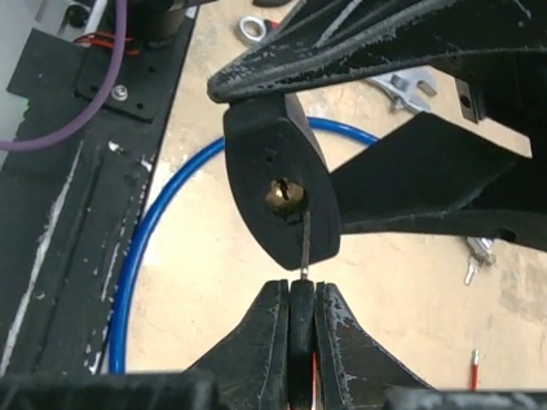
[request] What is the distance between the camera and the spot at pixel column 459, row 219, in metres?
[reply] It's 0.182 metres away.
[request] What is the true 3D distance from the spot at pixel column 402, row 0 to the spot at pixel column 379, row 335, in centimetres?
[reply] Close to 42.3 centimetres.
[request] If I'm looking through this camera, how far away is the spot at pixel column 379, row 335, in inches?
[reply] Somewhere near 21.2 inches.
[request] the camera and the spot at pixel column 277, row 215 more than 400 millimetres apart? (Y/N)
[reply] N
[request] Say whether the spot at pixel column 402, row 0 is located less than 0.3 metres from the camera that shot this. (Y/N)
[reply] Y
